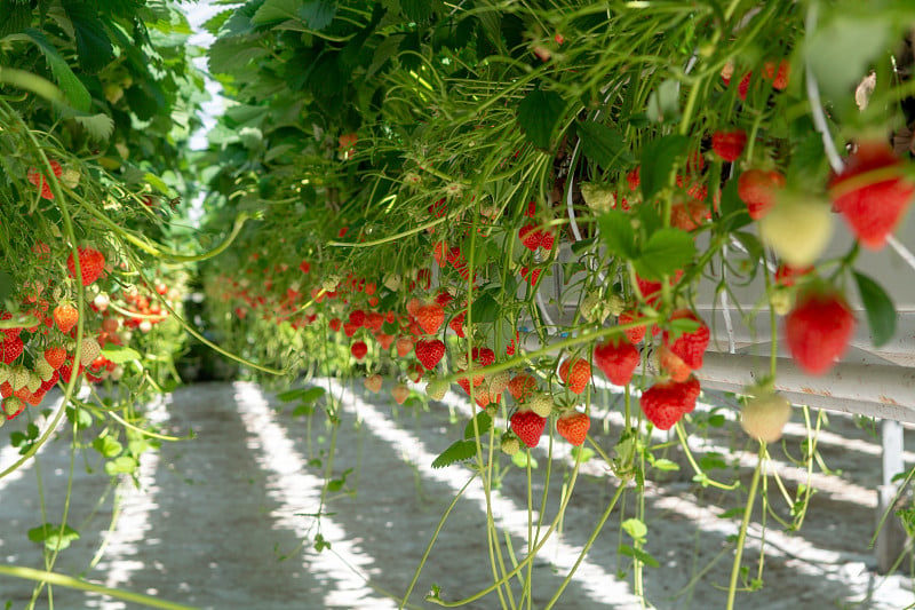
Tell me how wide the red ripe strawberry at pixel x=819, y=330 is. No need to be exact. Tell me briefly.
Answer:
My estimate is 0.03 m.
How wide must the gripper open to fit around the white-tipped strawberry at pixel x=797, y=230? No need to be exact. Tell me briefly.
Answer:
0.03 m wide.
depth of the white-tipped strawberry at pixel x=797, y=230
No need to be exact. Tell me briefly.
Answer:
That's 0.58 m.
